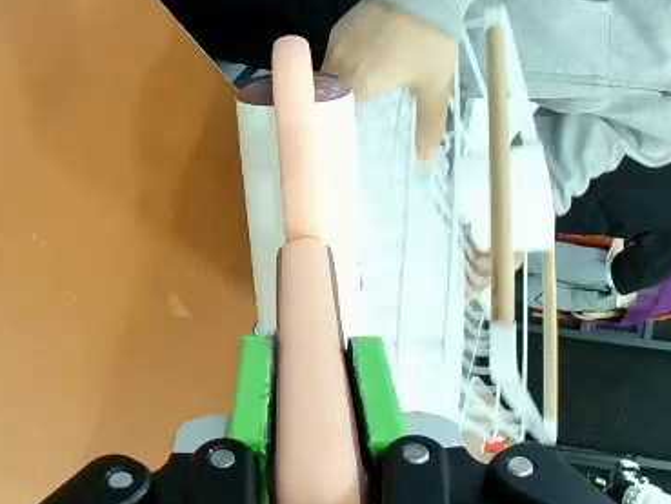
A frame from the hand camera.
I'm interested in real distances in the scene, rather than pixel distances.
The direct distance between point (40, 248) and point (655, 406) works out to 4.80 meters.
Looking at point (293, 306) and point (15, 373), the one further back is point (15, 373).
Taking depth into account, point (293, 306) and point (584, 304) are 3.23 meters apart.
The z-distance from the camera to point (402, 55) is 0.41 meters.
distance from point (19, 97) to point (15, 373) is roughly 0.20 meters
